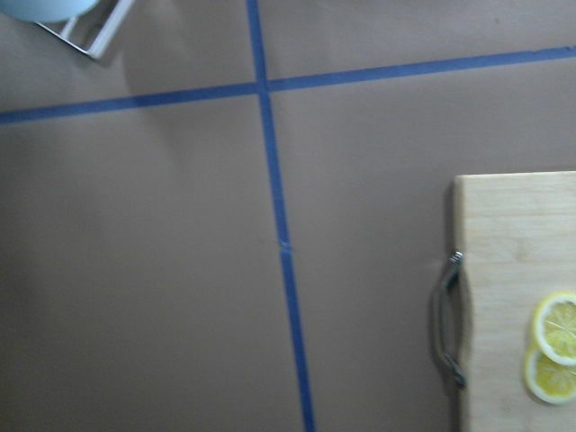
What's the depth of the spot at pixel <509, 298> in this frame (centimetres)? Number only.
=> 34.5
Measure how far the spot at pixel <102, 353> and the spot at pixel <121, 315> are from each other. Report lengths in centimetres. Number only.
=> 3.6
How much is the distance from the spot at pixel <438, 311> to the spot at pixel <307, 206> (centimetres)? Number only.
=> 14.5
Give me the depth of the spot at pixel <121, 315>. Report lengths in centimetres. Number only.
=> 34.8
